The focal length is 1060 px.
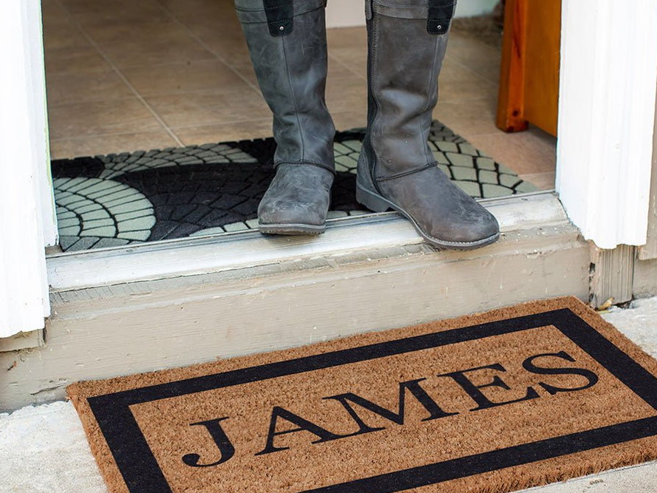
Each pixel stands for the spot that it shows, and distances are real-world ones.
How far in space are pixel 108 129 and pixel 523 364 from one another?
3.69 ft

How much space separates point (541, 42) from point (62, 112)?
1.10m

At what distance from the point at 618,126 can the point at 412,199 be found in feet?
1.20

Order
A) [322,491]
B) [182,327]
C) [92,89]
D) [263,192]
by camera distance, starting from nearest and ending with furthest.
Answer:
[322,491]
[182,327]
[263,192]
[92,89]

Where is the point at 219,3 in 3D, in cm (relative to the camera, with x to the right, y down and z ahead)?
(-35, -79, 343)

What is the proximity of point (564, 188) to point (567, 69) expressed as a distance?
0.21 m

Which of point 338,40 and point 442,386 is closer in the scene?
point 442,386

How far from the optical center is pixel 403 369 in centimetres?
168

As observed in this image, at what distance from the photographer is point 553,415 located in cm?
157

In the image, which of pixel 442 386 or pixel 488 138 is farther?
pixel 488 138

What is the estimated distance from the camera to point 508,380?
1659mm

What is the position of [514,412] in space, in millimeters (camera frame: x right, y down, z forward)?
(275, 244, 1580)

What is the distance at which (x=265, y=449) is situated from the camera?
58.9 inches

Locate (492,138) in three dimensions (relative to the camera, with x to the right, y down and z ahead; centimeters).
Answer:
(36, -23, 231)

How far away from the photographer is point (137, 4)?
11.3ft

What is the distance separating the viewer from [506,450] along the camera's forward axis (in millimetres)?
1495

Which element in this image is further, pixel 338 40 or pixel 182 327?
pixel 338 40

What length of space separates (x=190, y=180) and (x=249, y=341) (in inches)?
17.7

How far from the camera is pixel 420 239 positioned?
1790 mm

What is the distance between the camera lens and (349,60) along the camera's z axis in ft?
9.28

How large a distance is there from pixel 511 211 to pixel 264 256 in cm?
46

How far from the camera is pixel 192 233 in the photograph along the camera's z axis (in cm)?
181

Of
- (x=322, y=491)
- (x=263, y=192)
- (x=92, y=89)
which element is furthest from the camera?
(x=92, y=89)
